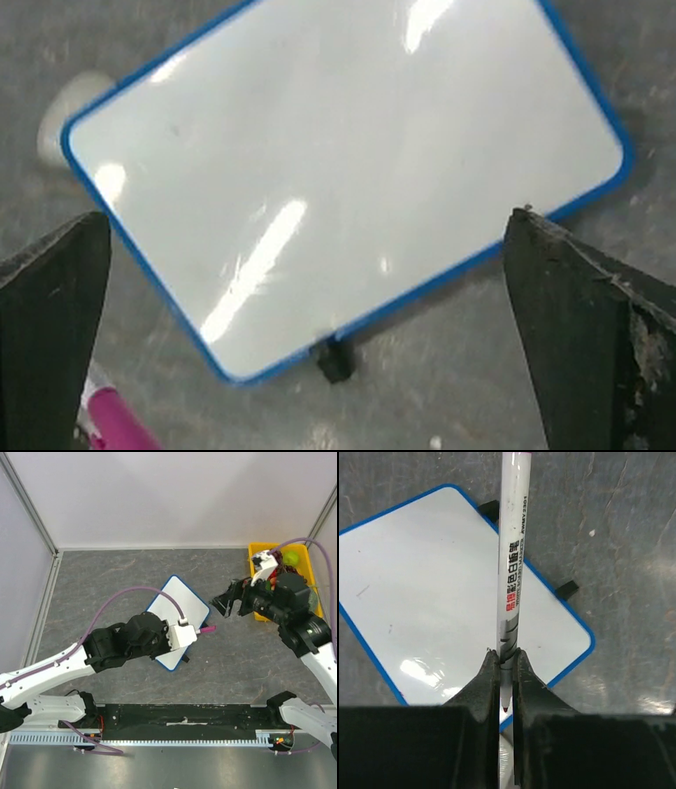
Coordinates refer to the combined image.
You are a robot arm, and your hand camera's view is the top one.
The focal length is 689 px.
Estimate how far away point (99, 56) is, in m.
0.66
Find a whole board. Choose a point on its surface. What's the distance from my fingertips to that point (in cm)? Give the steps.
Where the fingertips would meet: at (306, 230), depth ≈ 14.9 cm
Whole board: at (356, 109), depth ≈ 41.3 cm
Ahead = object depth − fingertip depth = 41.3 − 14.9 = 26.4 cm
Right of the fingertips ≈ 2.6 cm
Down from the fingertips ≈ -4.0 cm
Straight-line distance = √(ahead² + right² + down²) = √(26.4² + 2.6² + (-4.0)²) = 26.8 cm
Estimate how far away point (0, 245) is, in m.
0.62
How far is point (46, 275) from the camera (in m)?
0.12
